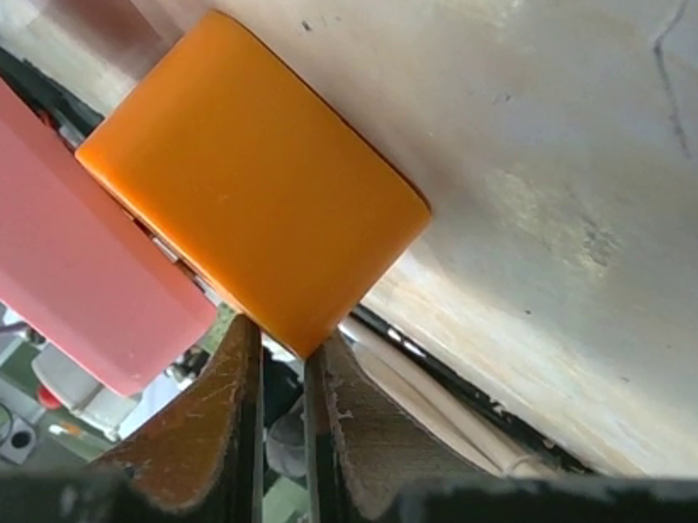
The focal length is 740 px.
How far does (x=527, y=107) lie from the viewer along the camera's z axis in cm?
7.0

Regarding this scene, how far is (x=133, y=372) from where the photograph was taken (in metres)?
0.17

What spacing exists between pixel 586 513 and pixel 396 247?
3.31 inches

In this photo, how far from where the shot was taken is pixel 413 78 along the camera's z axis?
0.270 feet

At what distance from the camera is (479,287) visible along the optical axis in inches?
5.41

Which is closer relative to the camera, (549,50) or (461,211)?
(549,50)

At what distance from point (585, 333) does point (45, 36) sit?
0.788 ft

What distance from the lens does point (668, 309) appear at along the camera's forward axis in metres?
0.09

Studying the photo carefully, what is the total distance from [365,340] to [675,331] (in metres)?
0.18

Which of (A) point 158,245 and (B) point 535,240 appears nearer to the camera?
(B) point 535,240

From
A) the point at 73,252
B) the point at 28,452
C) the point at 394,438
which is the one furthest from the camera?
the point at 28,452

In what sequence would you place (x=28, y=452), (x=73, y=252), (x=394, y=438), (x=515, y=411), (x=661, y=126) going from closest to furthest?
(x=661, y=126), (x=394, y=438), (x=73, y=252), (x=515, y=411), (x=28, y=452)

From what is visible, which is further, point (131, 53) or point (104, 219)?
point (131, 53)

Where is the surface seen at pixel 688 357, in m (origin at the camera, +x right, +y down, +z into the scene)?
(0.043, 0.012, 0.095)

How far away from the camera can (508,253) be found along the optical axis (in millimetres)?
110

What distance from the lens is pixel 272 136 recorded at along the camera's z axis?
0.11 m

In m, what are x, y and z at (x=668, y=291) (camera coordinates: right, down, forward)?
(0.035, 0.003, 0.083)

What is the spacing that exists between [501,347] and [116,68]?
0.477 feet

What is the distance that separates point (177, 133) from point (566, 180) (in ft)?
0.18

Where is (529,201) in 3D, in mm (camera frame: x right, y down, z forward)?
(21, -7, 89)

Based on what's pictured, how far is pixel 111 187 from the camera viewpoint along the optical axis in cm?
10.6

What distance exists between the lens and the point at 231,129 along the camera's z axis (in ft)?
0.35

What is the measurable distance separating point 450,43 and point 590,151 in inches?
0.66
